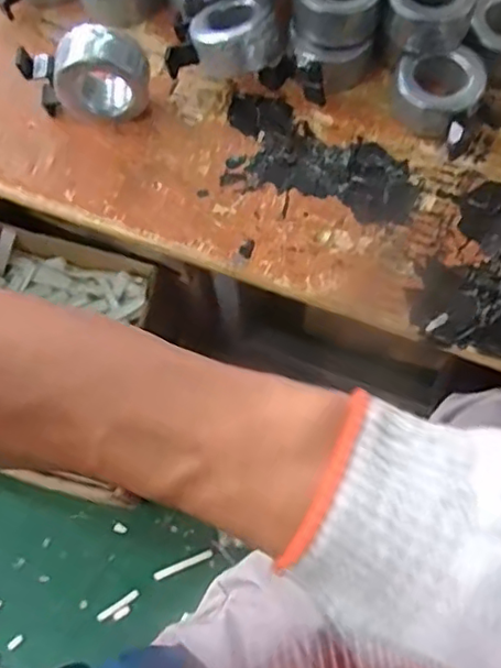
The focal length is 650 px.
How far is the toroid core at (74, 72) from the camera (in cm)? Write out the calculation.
Edges: (17, 70), (150, 70)
Real span ≈ 10.3 cm
Apparent span = 150 - 17 = 133 px
Distance = focal length · real span / apparent span = 650 · 10.3 / 133 = 50.3 cm
